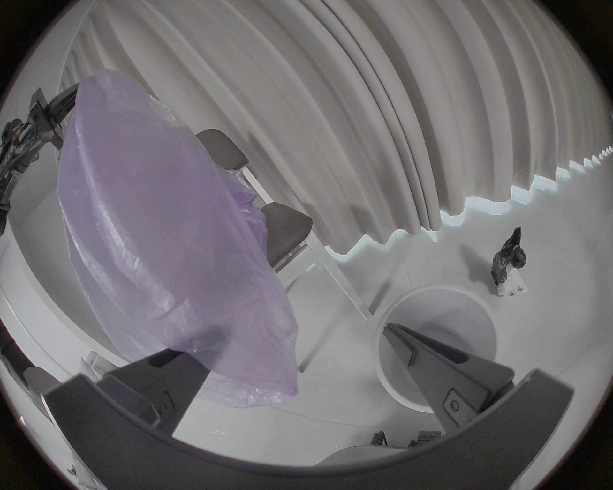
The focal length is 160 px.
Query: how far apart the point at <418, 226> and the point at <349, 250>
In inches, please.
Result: 13.5 inches
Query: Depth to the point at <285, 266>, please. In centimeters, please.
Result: 32.6 centimeters
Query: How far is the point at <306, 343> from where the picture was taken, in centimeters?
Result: 60.3 centimeters
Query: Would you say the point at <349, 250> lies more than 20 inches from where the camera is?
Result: Yes
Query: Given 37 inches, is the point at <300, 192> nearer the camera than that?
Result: Yes
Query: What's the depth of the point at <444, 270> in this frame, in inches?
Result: 18.9 inches
